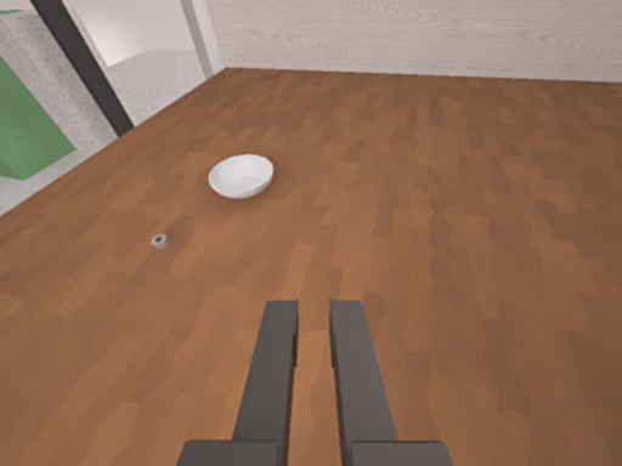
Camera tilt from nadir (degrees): 42
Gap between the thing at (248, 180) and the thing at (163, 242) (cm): 8.5
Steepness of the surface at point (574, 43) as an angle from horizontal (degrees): 90
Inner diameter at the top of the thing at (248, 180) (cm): 9.0
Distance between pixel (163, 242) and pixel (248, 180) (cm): 15.1
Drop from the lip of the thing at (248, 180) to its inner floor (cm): 2.5
